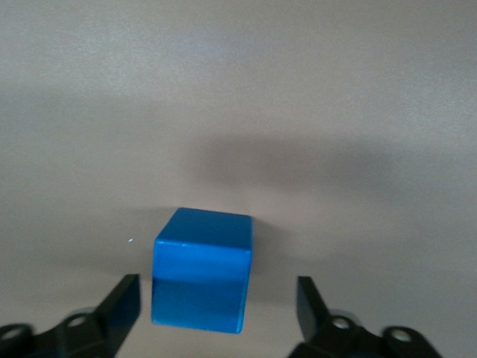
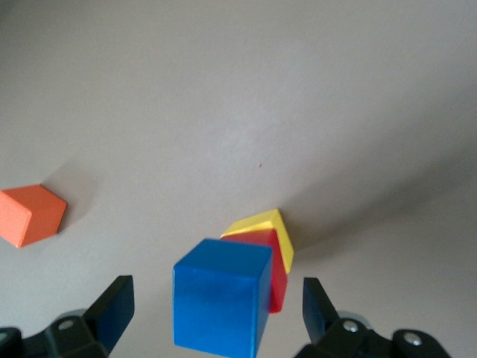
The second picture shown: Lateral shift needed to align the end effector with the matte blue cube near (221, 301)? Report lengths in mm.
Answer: right by 1
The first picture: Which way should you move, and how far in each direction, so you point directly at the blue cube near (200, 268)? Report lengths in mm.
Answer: left by 9, up by 19
